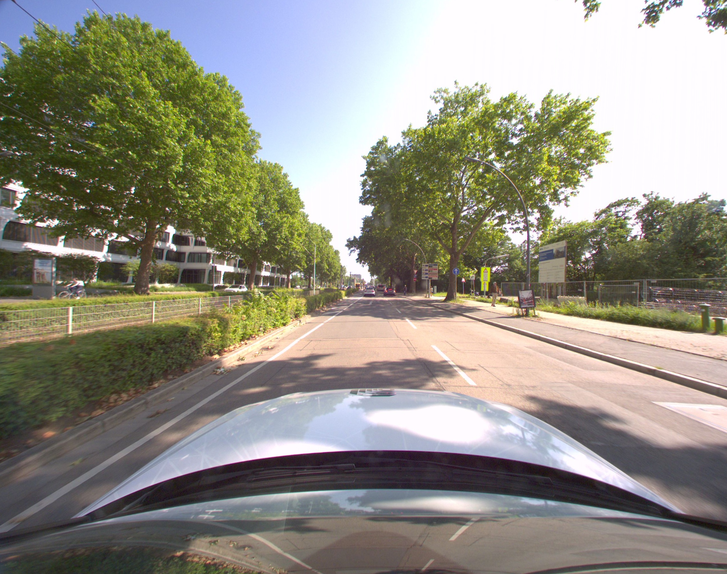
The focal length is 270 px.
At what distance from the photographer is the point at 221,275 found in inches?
2487

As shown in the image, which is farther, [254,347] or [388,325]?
[388,325]

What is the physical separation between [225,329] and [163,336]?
188cm

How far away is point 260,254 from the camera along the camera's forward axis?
52.4 metres

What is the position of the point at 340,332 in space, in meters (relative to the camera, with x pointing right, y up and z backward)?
(-0.98, -1.64, -9.66)

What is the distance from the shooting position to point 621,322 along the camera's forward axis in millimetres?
12104

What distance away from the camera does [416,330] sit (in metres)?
10.1

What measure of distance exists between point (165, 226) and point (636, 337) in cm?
3309

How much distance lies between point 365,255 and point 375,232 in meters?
19.5

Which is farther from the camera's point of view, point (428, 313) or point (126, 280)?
point (126, 280)

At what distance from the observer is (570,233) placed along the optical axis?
29.9 meters

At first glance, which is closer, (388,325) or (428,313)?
(388,325)

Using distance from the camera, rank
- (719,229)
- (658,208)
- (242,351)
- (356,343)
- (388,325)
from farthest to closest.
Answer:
(658,208) → (719,229) → (388,325) → (356,343) → (242,351)

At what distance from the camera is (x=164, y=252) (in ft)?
174

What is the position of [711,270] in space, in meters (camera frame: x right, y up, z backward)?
(27.91, 1.23, -22.16)

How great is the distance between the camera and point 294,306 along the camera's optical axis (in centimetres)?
1178

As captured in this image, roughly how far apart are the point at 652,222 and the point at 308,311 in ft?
119

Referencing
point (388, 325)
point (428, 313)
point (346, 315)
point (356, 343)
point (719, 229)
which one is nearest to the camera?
point (356, 343)

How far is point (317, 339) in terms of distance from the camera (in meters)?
8.29

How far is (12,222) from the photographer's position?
3072cm

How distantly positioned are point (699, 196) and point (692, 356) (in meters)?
36.1

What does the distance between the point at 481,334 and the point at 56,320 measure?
1455cm

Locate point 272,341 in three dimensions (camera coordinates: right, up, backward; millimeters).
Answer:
(-2914, -1685, -8213)
